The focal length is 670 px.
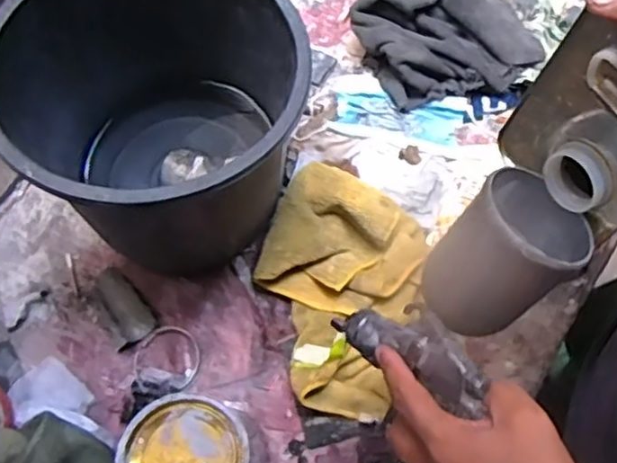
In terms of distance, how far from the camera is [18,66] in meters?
0.60

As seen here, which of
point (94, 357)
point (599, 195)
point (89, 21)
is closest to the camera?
point (599, 195)

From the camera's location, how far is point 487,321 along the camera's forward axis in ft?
1.48

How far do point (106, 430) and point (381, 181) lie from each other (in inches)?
14.95

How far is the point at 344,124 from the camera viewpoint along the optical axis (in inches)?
30.31

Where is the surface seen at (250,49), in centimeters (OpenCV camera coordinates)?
(-5.9, -18.8, 69.1)

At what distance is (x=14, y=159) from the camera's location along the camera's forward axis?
52.7 centimetres

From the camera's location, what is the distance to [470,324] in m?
0.46

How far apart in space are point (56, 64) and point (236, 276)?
10.94 inches

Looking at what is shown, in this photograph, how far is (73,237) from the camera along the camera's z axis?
79.1 centimetres

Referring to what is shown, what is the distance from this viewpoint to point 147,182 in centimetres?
76.9

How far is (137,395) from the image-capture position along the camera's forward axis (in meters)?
0.71

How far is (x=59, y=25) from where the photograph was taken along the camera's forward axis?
0.63 meters

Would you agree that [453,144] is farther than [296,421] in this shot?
Yes

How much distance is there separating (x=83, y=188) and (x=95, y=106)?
0.21 meters

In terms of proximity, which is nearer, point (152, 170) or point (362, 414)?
point (362, 414)

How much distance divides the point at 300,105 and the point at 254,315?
0.26m

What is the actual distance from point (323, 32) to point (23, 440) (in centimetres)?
55.4

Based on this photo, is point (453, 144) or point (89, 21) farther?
point (453, 144)

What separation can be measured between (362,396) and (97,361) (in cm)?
28.0

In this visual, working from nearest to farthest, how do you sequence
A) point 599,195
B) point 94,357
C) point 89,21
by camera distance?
point 599,195 < point 89,21 < point 94,357

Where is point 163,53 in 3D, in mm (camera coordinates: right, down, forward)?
(-156, -193, 730)

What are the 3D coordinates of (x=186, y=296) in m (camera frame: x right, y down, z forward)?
(-0.130, 0.069, 0.743)
